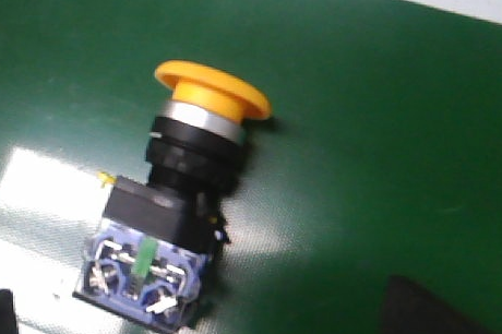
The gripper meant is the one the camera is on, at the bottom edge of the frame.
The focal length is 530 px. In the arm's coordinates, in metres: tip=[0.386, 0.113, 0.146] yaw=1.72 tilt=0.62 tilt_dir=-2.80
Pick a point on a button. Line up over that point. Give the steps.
Button: at (178, 197)
Spot straight below the gripper: (230, 319)
Error right in the image ≈ -0.011 m
Error up in the image ≈ 0.036 m
Image right, in the arm's axes = (cos(yaw), sin(yaw)) = (cos(1.72), sin(1.72)) = (-0.149, 0.989)
Image up, in the arm's axes = (-sin(yaw), cos(yaw)) = (-0.989, -0.149)
Move = error right × image right + error up × image up = -0.011 × (-0.149, 0.989) + 0.036 × (-0.989, -0.149) = (-0.034, -0.016) m
New position = tip + move = (0.386, 0.113) + (-0.034, -0.016) = (0.352, 0.097) m
Length of the move = √((-0.034)² + (-0.016)²) = 0.038 m
Lined up before the move (within 0.02 m)? 0.038 ≥ 0.02, so no
